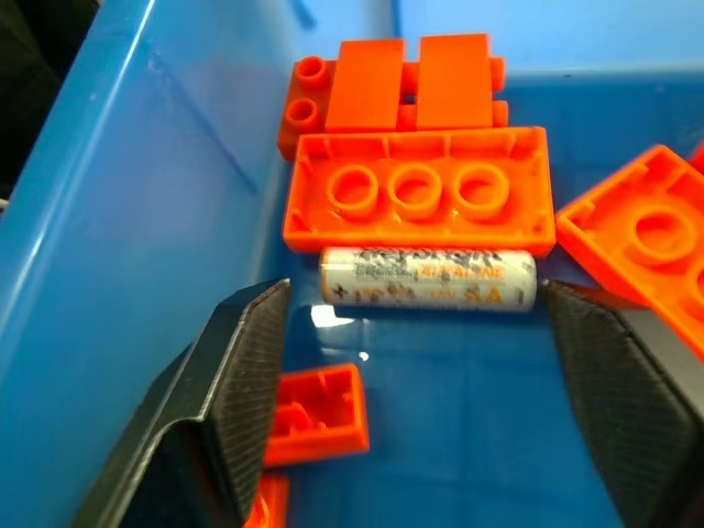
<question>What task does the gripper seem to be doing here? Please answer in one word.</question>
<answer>Grasping</answer>
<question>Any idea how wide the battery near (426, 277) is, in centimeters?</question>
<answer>about 1.4 cm</answer>
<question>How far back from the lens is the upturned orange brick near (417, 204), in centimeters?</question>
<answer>about 11.1 cm</answer>
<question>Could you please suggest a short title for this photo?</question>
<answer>Gripper Over a Blue Bin</answer>
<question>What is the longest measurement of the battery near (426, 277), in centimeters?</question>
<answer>about 5.2 cm</answer>
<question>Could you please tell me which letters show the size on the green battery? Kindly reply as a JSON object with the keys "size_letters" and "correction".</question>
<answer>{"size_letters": "AA", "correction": "The battery is whitish with orange lettering, not green."}</answer>
